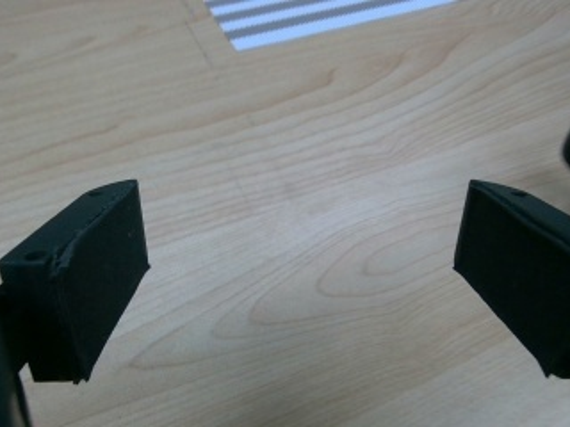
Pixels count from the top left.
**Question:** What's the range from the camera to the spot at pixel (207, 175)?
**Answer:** 0.191 m.

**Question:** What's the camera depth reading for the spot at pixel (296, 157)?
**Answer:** 0.199 m.

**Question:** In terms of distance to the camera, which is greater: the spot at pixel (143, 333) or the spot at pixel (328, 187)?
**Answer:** The spot at pixel (328, 187).

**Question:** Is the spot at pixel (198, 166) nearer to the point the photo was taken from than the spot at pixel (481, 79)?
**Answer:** Yep.

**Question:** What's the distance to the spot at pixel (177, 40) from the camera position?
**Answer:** 0.259 m.

